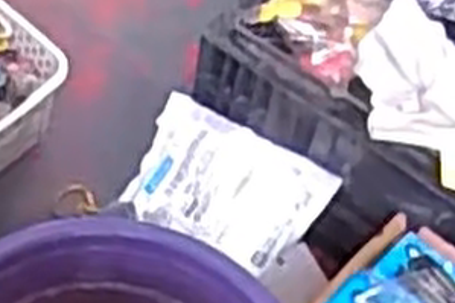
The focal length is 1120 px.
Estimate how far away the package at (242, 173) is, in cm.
92.3
